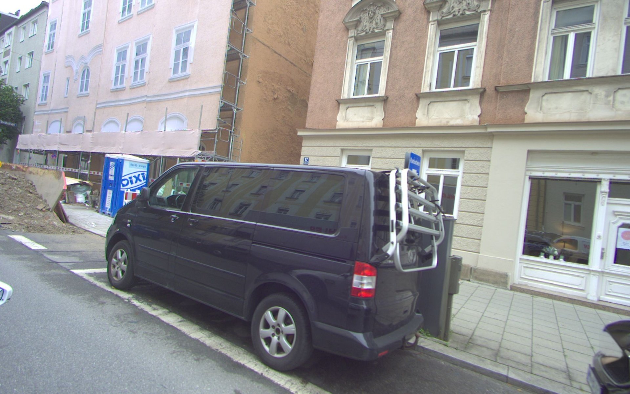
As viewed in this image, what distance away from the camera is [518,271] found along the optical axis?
7853 mm

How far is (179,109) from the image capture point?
1326 cm

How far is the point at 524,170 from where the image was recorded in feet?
25.2

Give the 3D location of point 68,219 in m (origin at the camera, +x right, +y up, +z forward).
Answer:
(-7.75, -0.42, 10.10)

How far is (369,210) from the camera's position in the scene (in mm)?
2779

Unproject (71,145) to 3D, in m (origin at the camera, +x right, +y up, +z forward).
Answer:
(-13.04, 3.10, 17.24)

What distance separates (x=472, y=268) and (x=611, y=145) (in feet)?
12.5

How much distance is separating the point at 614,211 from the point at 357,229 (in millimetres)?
7485

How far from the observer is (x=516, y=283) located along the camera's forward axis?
25.6 ft

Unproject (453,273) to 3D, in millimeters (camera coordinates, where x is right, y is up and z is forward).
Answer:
(1795, -843, 4236)

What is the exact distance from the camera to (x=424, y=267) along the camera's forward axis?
4121mm

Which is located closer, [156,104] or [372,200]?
[372,200]

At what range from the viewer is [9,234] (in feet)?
23.5

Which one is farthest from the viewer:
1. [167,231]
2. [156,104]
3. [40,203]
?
[156,104]

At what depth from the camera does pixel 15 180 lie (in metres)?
10.4

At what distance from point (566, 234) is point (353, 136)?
8187 millimetres

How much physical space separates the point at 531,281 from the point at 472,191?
2.46 m

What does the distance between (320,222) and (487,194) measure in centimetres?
676

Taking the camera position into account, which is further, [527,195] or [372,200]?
[527,195]

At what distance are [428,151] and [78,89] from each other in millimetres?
20243

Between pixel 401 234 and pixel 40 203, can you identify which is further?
pixel 40 203

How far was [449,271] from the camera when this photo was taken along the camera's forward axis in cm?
434

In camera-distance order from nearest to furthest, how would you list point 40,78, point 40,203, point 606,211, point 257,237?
point 257,237 < point 606,211 < point 40,203 < point 40,78
